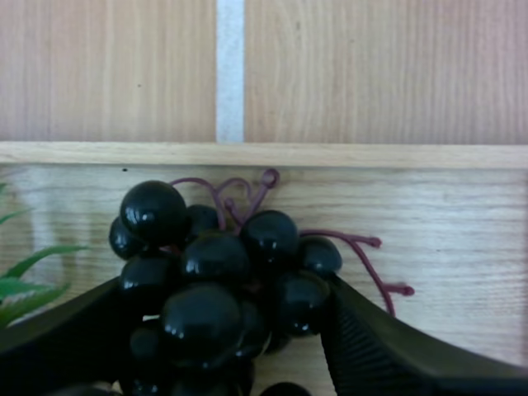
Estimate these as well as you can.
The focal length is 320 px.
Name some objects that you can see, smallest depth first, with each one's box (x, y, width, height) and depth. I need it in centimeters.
1. green leafy plant: [0, 210, 87, 119], 11.9 cm
2. wooden tray: [0, 142, 528, 254], 12.2 cm

